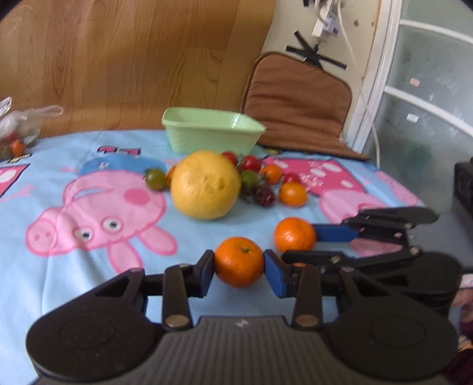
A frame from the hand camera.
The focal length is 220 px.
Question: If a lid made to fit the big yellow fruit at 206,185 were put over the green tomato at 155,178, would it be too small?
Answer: No.

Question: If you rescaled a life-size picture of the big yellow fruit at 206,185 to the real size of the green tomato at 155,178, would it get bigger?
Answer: No.

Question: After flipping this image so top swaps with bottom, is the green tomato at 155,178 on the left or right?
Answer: Left.

